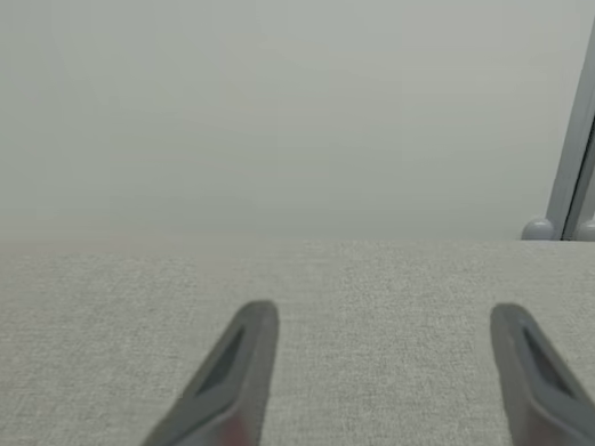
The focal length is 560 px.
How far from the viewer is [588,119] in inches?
24.32

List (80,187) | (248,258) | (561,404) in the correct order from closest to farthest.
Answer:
(561,404) → (248,258) → (80,187)

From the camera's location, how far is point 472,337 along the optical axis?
282mm

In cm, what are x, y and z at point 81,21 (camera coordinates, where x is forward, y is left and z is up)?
(63.3, 21.6, 20.4)

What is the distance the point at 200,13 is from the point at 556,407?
60.9cm

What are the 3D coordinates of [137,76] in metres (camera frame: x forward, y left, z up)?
(0.654, 0.168, 0.154)

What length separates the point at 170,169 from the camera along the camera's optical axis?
0.70 meters

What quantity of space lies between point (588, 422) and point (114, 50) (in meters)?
0.65

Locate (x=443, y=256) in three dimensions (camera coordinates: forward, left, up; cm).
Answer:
(37.4, -9.9, -2.2)

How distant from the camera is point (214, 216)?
0.72m

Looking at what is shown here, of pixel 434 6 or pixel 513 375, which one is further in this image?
pixel 434 6

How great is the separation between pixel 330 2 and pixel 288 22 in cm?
4.8

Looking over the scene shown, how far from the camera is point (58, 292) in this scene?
34.9 centimetres

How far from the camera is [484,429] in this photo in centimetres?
22.3

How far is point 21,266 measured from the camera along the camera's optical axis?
0.39m

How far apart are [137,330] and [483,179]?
0.48m

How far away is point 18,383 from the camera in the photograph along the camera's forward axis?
273mm

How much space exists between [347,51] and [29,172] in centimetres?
39.9

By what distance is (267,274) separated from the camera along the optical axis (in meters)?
0.35

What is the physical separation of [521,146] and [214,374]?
62.6cm

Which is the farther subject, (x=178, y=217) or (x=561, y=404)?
(x=178, y=217)

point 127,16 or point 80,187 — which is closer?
point 127,16

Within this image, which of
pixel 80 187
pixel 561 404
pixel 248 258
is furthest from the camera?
pixel 80 187
